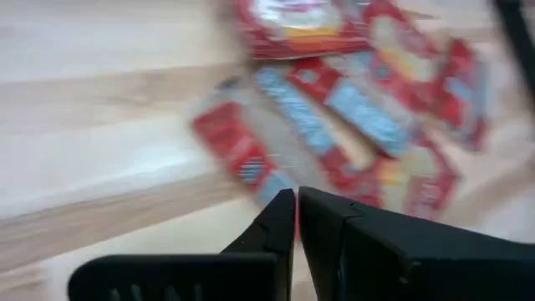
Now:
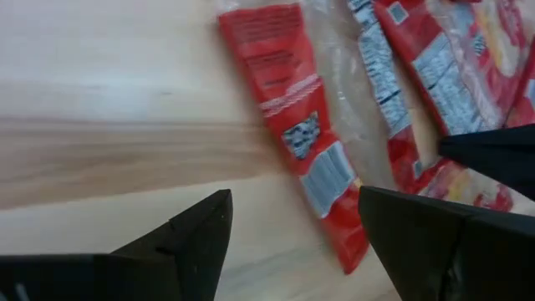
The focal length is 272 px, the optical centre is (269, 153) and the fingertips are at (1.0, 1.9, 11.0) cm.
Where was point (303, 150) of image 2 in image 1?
[255, 179]
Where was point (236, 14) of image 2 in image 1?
[199, 118]
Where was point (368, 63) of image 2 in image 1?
[287, 116]
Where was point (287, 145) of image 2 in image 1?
[244, 178]
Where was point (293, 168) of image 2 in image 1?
[251, 190]
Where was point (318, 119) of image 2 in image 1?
[260, 159]
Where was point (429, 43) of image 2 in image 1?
[334, 87]
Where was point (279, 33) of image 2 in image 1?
[224, 121]
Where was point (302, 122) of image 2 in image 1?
[248, 164]
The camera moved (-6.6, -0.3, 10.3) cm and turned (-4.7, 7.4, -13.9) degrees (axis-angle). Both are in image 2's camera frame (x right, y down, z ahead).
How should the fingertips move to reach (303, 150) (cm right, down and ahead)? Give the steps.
In image 1: (255, 179)
Lens distortion: small
Without the rotation = (255, 179) rotated by (4.7, -7.4, 13.9) degrees = (217, 149)
Disparity in x = 217 − 303 = -86 px
Pixels from centre = 217 − 269 = -52 px
Depth = (focal length × move right − pixels from centre × move ahead) / disparity = (272 × (-6.6) − (-52) × 10.3) / (-86) = (-1795.2 − (-535.6)) / (-86) = -1259.6 / (-86) = 14.6 cm
Right of the camera = (x − centre x) × depth / focal length = (303 − 269) × 14.6 / 272 = 1.8 cm
Down from the camera = (y − centre y) × depth / focal length = (150 − 153) × 14.6 / 272 = -0.2 cm
Offset = (right, down, depth) − fingertips = (1.8, -0.2, 14.6) − (1.0, 1.9, 11.0) = (0.8, -2.1, 3.6) cm
Between the fingers? no
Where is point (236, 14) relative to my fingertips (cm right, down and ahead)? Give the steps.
In image 1: (199, 118)
Lens distortion: small
Without the rotation = (199, 118) rotated by (4.7, -7.4, 13.9) degrees = (173, 72)
Disparity in x = 173 − 236 = -63 px
Pixels from centre = 173 − 269 = -96 px
Depth = (focal length × move right − pixels from centre × move ahead) / disparity = (272 × (-6.6) − (-96) × 10.3) / (-63) = (-1795.2 − (-988.8)) / (-63) = -806.4 / (-63) = 12.8 cm
Right of the camera = (x − centre x) × depth / focal length = (236 − 269) × 12.8 / 272 = -1.6 cm
Down from the camera = (y − centre y) × depth / focal length = (14 − 153) × 12.8 / 272 = -6.5 cm
Offset = (right, down, depth) − fingertips = (-1.6, -6.5, 12.8) − (1.0, 1.9, 11.0) = (-2.6, -8.4, 1.8) cm
Between the fingers? no
